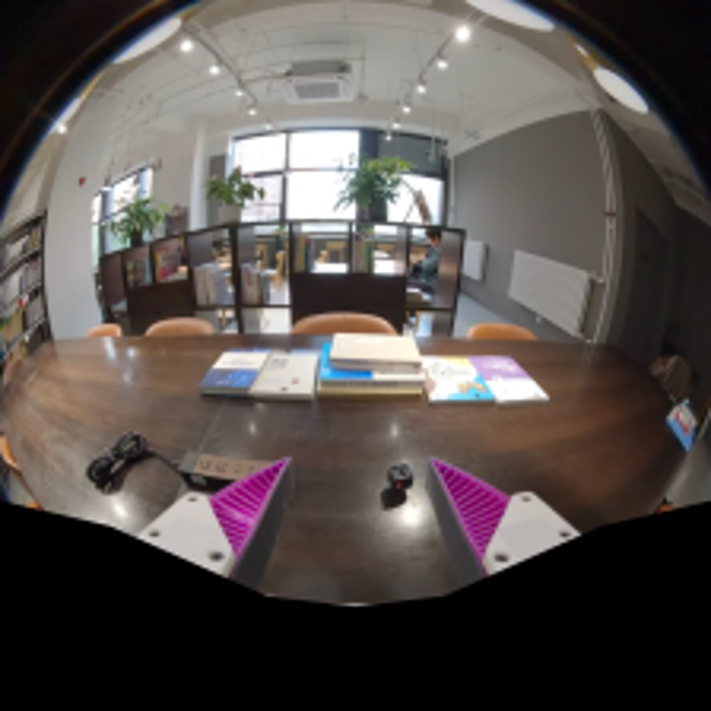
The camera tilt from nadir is 63 degrees.
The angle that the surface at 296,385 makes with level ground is 1 degree.
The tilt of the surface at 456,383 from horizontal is 1 degree.
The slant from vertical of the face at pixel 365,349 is 88 degrees.
